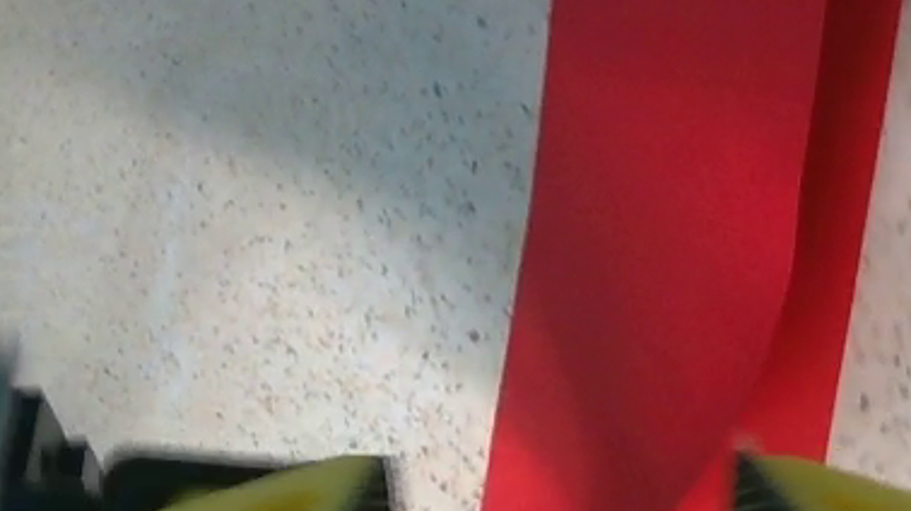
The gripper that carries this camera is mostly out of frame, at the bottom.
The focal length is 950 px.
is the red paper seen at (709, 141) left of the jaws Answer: No.
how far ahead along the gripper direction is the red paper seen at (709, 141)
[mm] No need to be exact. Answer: 128 mm.
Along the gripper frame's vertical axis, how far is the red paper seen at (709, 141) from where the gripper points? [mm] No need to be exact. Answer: 22 mm down.
